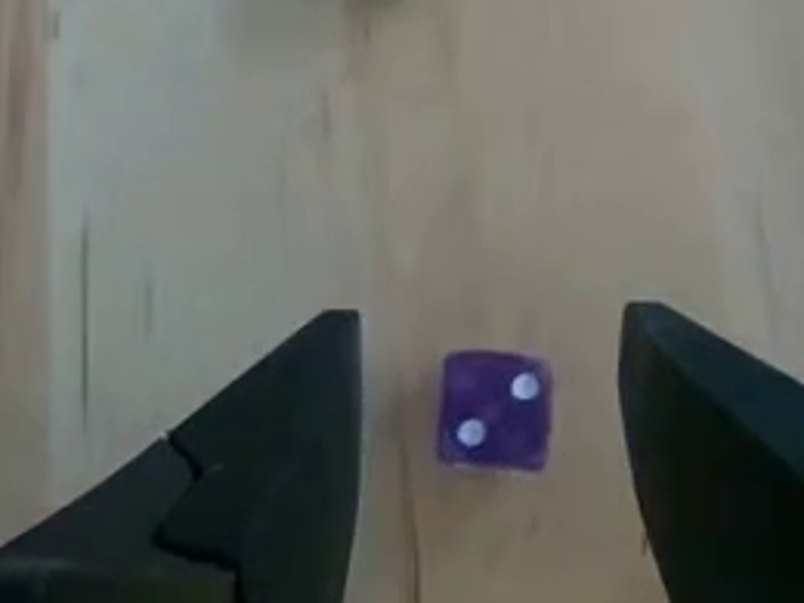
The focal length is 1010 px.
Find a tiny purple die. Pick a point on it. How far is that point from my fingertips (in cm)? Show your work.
Where the fingertips would meet: at (509, 369), depth ≈ 10.9 cm
Tiny purple die: at (493, 412), depth ≈ 12.0 cm
Forward = object depth - fingertip depth = 12.0 - 10.9 = 1.1 cm
Right of the fingertips ≈ -0.1 cm
Down from the fingertips ≈ 0.7 cm
Straight-line distance = √(forward² + right² + down²) = √(1.1² + (-0.1)² + 0.7²) = 1.3 cm
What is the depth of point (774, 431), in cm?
7.7
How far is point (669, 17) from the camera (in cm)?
14.8
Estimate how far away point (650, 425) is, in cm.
10.4
